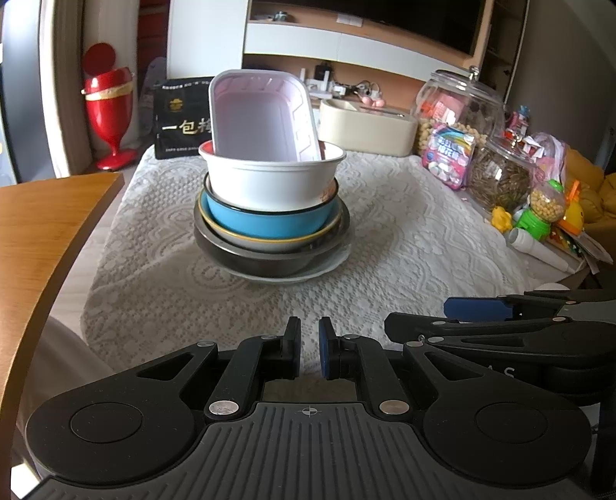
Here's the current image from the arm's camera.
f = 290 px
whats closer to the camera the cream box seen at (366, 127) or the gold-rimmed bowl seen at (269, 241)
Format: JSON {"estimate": "gold-rimmed bowl"}
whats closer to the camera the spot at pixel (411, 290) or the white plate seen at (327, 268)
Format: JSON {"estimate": "white plate seen at (327, 268)"}
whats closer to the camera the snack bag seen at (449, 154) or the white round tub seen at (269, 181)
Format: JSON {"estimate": "white round tub"}
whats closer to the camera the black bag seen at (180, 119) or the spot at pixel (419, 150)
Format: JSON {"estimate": "black bag seen at (180, 119)"}
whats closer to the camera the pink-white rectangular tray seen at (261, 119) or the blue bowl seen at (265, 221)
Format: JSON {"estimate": "blue bowl"}
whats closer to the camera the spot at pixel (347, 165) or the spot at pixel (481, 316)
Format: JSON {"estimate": "spot at pixel (481, 316)"}
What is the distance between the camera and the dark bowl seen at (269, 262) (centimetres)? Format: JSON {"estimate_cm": 25.7}
